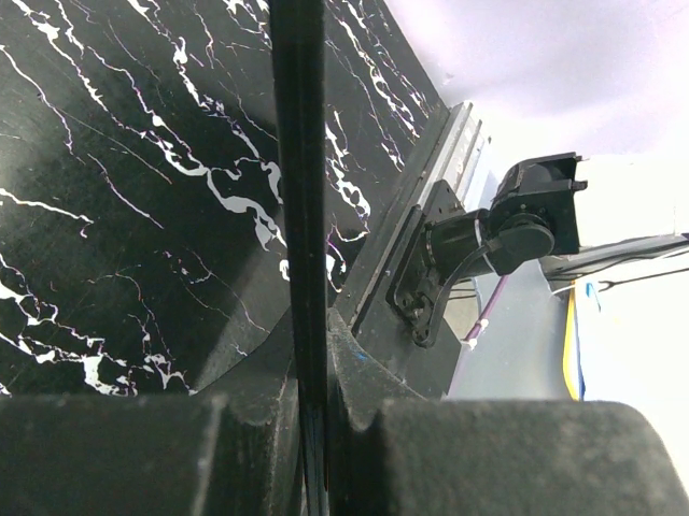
deeper of the surface at (595, 360) and the surface at (24, 262): The surface at (595, 360).
deeper of the surface at (570, 495) and the surface at (433, 273): The surface at (433, 273).
deeper of the surface at (444, 176) and the surface at (67, 334): The surface at (444, 176).
estimated depth of the surface at (57, 141): 22.6 centimetres.
point-to-point distance the surface at (67, 334)–the surface at (444, 176): 44.2 centimetres.
Distance (the surface at (57, 141), the surface at (433, 273)): 33.1 centimetres.
